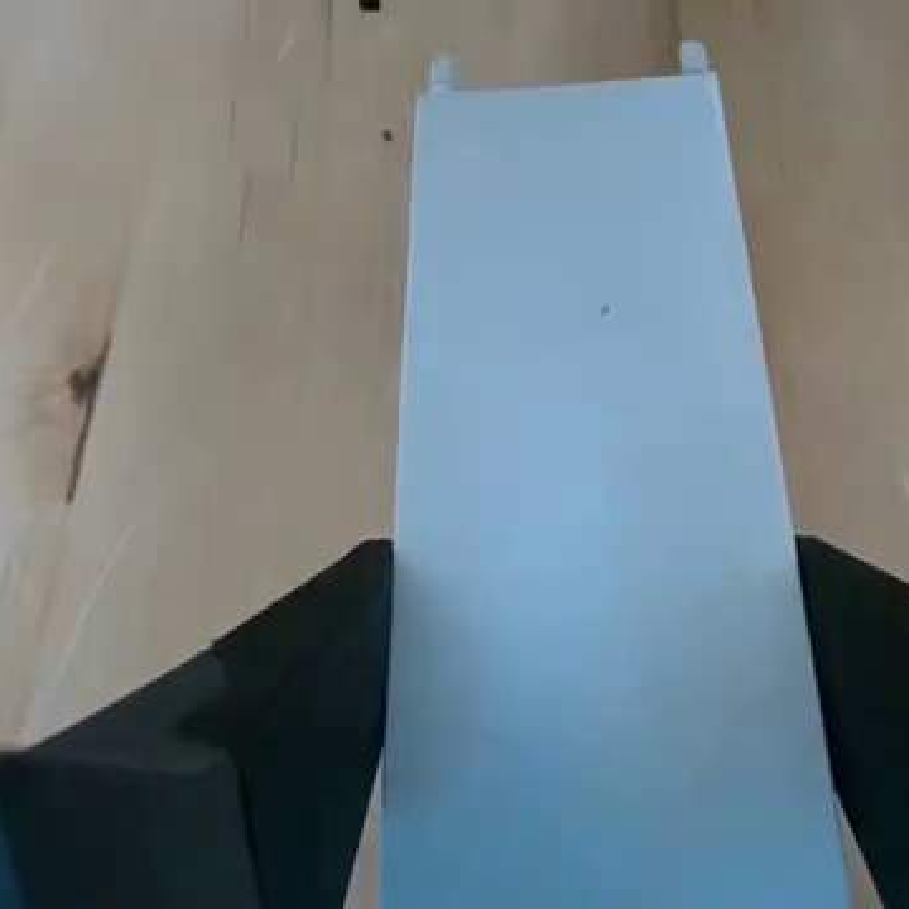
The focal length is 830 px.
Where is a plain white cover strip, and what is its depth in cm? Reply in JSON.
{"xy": [607, 766], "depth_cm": 8.7}
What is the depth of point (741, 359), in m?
0.104
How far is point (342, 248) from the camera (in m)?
0.168
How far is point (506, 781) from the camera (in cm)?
8.7
